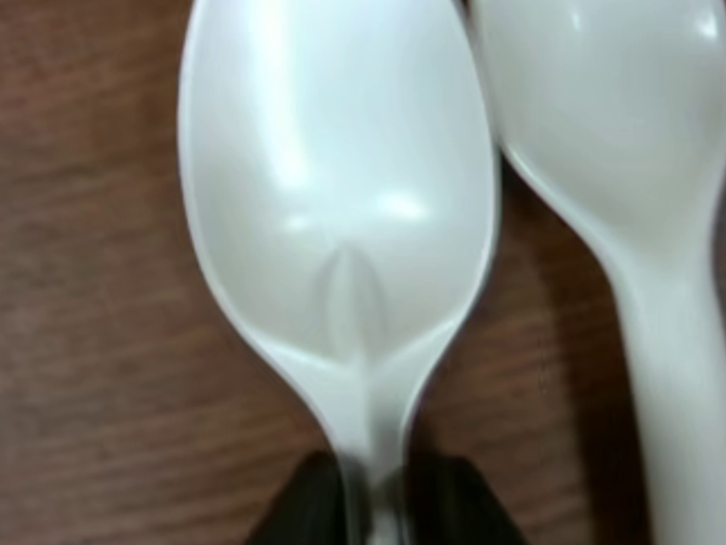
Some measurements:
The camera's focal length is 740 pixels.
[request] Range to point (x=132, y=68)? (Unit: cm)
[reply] Estimated at 9.8cm.
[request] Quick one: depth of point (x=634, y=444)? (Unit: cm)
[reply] The depth is 10.2cm.
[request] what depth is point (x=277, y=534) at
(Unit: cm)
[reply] 7.2cm, roughly.
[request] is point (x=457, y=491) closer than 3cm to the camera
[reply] Nope
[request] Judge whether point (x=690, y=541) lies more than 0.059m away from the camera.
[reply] Yep
